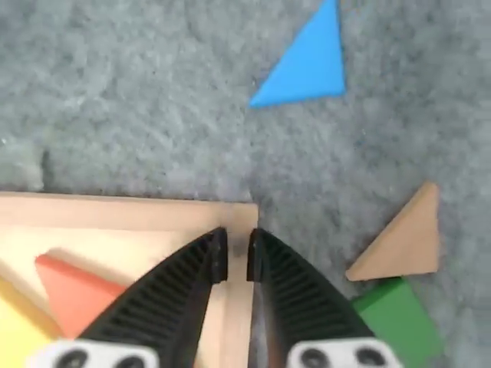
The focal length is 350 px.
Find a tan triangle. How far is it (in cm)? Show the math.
Pixel: (404, 249)
Endpoints: (386, 227), (436, 270)
Apparent size = √((436 − 386)² + (270 − 227)²) = 66 px
Real size ≈ 2.7 cm
Distance = focal length × real size / apparent size = 350 × 2.7 / 66 = 14.3 cm
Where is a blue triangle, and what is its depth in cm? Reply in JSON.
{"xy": [309, 72], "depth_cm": 13.0}
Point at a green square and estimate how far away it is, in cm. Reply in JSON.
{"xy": [391, 310], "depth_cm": 14.2}
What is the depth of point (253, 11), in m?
0.130
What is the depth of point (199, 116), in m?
0.134
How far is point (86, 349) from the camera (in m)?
0.073
